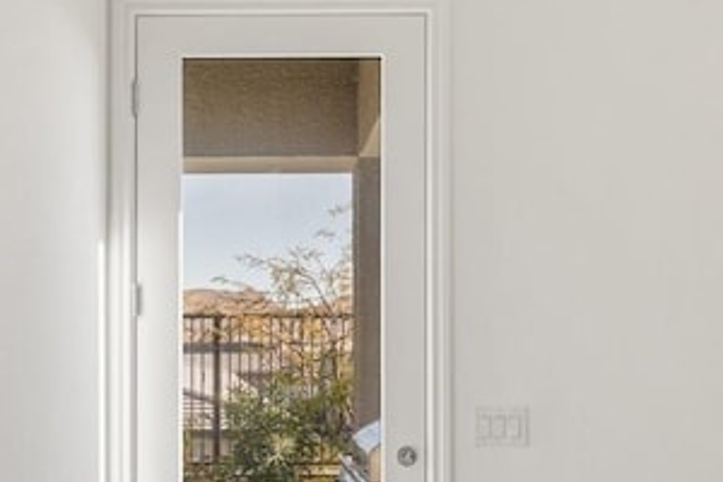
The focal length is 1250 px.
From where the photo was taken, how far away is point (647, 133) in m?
3.45

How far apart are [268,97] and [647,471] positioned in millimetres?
1447

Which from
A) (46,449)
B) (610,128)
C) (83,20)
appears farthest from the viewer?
(610,128)

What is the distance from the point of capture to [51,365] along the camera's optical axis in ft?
8.08

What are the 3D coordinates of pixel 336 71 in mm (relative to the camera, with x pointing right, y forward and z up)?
(-71, 3440, 461)

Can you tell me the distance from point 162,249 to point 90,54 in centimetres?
60

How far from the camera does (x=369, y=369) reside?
3.40m

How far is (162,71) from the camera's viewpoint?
3.41 meters

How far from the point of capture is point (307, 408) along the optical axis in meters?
3.39

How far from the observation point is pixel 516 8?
345 centimetres

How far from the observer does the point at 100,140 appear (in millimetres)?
3236

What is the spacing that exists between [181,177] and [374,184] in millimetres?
528

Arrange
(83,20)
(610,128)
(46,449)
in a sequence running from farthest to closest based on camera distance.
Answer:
1. (610,128)
2. (83,20)
3. (46,449)

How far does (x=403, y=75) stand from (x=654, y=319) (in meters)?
0.95

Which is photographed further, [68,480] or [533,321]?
[533,321]

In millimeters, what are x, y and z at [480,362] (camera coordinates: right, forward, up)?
(322, 3390, -331)

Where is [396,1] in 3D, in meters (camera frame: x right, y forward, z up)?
(0.09, 3.42, 0.64)

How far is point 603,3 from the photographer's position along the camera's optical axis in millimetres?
3466

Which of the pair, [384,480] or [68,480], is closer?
[68,480]

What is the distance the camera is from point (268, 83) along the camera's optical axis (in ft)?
11.3

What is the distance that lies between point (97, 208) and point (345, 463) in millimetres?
966

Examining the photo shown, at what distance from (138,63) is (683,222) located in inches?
60.7

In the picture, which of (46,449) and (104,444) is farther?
(104,444)
